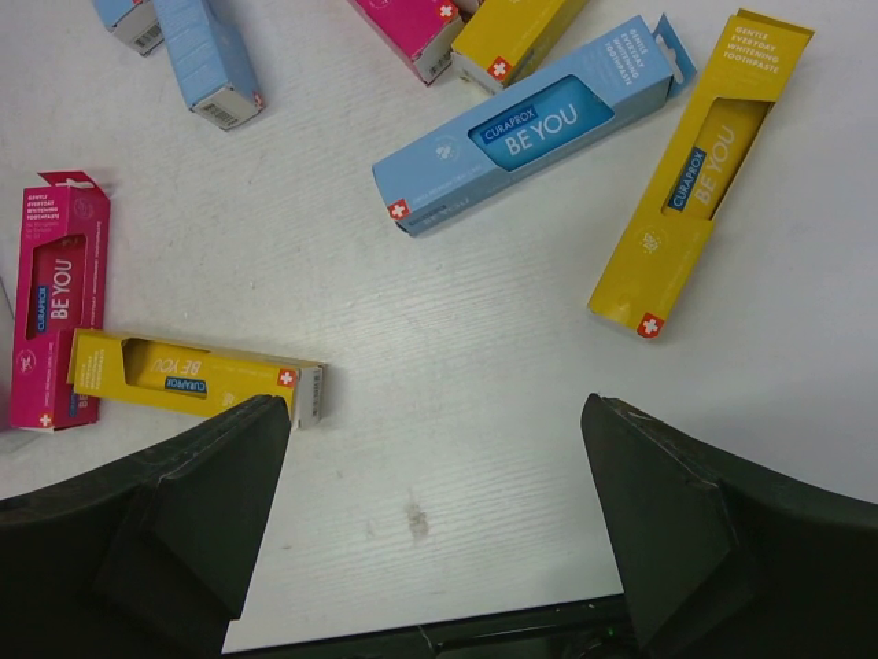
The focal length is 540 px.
[request] Quick one: lateral offset from the jaws to the yellow carton @ 757,54? Use a full sentence.
[reply] Seen from the wrist camera, the yellow carton @ 757,54 is offset from the fingertips by 15.2 cm to the right.
[request] Check whether the end effector's approach axis comes within 4 cm of the light blue carton @ 620,76.
[reply] no
[request] What's the approach-axis offset to the yellow carton @ 757,54 from the fingertips? Use a full sentence.
[reply] Looking down the gripper's axis, the fingertips are behind the yellow carton @ 757,54 by 17.4 cm.
